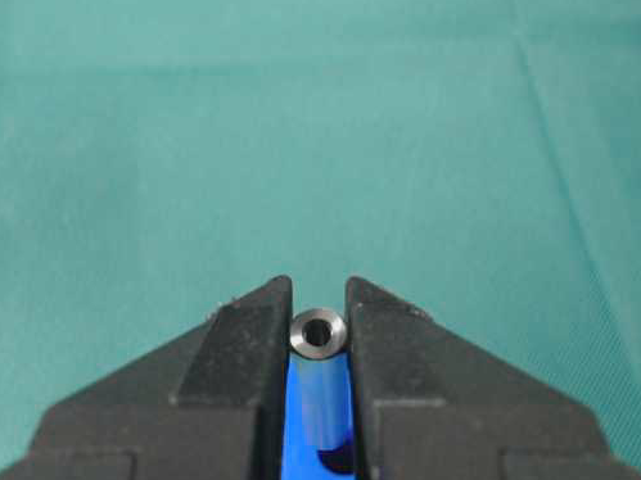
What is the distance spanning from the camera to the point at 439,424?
9.1 centimetres

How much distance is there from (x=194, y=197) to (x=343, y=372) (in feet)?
0.555

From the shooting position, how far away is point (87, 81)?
0.336 meters

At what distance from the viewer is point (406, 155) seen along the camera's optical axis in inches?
12.41

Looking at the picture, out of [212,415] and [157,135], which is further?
[157,135]

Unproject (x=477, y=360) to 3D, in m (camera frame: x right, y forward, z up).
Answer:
(0.021, 0.109, -0.016)

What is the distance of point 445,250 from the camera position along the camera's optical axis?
0.292 meters

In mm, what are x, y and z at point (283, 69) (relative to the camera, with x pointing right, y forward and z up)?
(-15, 340, 69)

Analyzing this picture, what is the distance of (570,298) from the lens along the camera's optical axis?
28.1cm

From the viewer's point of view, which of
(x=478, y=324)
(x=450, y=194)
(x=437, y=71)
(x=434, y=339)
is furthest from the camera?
(x=437, y=71)

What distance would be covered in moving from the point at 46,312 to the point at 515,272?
0.522 feet

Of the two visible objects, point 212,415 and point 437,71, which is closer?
point 212,415

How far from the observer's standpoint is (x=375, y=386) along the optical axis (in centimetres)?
10.5

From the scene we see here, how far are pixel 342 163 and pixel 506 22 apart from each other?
0.103m

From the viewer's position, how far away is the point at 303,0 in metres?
0.362

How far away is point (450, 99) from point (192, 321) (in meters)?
0.136

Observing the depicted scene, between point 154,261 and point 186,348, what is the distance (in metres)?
0.181

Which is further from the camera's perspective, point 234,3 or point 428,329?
point 234,3

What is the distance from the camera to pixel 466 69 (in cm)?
34.0

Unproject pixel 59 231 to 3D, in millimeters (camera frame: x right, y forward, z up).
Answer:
(-93, 296, 3)

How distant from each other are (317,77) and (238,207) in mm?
70

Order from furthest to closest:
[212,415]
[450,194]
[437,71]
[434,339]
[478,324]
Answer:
1. [437,71]
2. [450,194]
3. [478,324]
4. [434,339]
5. [212,415]

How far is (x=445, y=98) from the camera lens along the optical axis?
1.087 feet
